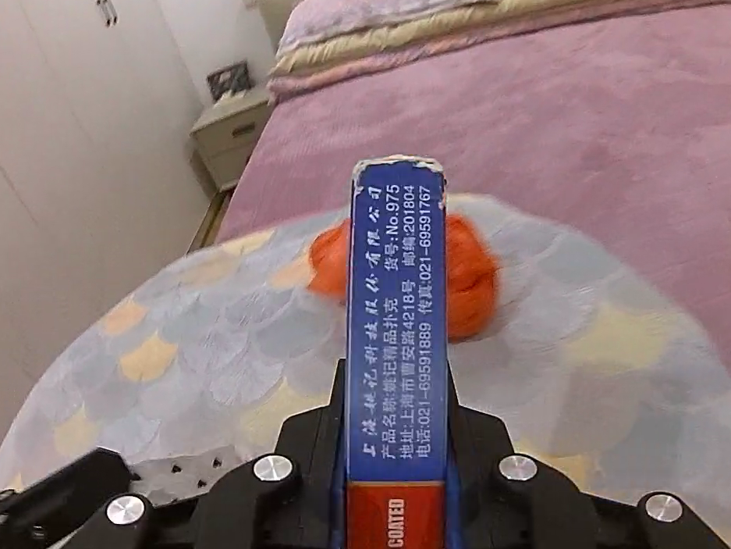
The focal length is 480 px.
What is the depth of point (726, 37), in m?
0.979
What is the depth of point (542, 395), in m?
0.228
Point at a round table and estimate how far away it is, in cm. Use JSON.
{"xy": [591, 379], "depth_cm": 22.4}
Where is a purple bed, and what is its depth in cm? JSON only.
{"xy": [668, 129], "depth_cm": 70.8}
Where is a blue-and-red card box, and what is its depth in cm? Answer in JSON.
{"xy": [395, 347], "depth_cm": 8.2}
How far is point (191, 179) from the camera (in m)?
2.011
